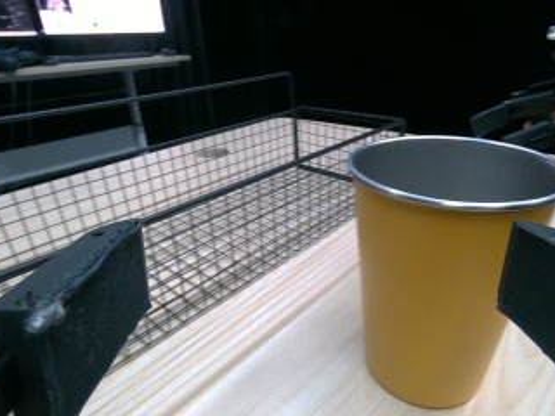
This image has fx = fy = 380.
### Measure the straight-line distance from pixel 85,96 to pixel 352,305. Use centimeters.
214.1

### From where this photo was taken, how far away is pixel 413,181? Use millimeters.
191

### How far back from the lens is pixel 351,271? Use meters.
0.281

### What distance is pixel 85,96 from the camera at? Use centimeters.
199.4

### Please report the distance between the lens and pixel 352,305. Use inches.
9.6

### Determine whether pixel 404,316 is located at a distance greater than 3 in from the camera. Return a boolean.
True

